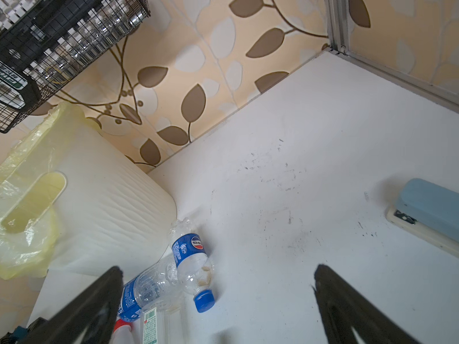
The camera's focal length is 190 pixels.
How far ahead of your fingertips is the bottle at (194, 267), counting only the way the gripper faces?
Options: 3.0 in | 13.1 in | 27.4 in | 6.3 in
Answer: 6.3 in
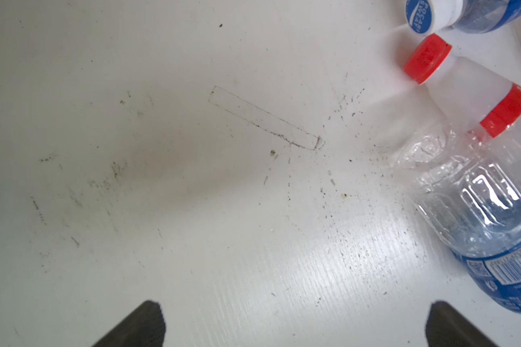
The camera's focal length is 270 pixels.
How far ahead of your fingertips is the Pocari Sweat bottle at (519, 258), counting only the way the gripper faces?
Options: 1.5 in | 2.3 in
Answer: 2.3 in
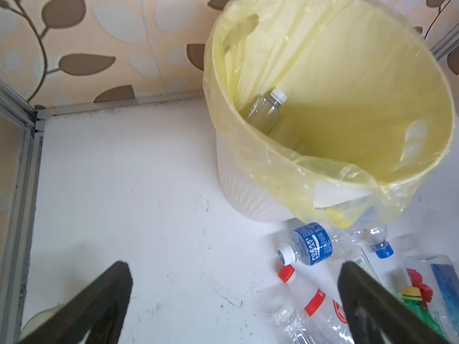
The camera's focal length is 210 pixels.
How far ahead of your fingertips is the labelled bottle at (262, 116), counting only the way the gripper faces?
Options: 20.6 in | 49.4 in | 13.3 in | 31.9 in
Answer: 13.3 in
